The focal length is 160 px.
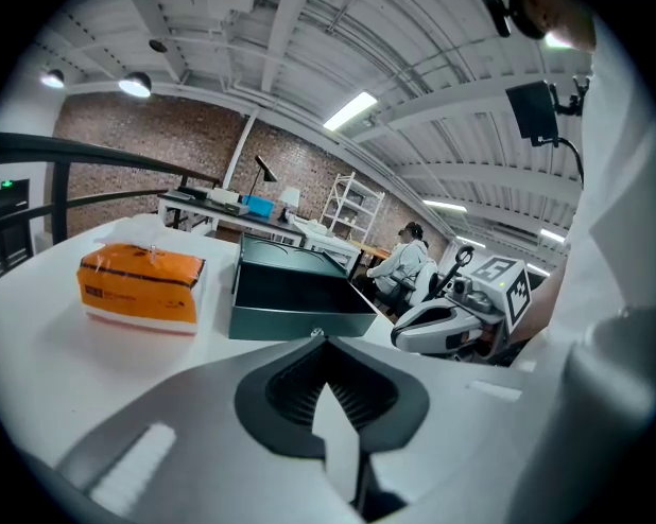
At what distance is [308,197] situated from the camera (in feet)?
10.82

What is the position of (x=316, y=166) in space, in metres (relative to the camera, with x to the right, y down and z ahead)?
(-0.237, -2.069, 3.118)

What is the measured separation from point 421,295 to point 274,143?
3538 millimetres

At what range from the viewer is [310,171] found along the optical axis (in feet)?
10.21

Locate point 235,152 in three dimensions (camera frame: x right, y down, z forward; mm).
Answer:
(-1733, -2049, 2373)

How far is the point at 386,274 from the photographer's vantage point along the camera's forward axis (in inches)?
61.03

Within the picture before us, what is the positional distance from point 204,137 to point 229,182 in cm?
106.1

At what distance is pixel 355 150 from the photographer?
117.31 inches

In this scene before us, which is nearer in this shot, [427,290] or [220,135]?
[427,290]

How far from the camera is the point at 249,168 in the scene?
2.66m

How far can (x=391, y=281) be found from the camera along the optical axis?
1514mm

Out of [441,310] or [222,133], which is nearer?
[441,310]

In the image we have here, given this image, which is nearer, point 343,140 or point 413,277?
point 413,277

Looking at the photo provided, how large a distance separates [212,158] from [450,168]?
475.5cm

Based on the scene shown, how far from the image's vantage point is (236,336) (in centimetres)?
21.9

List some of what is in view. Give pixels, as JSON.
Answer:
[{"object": "pack", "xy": [142, 284]}, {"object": "box", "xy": [294, 296]}]

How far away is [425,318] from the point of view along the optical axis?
21.8cm

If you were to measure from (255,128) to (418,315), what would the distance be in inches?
149.16
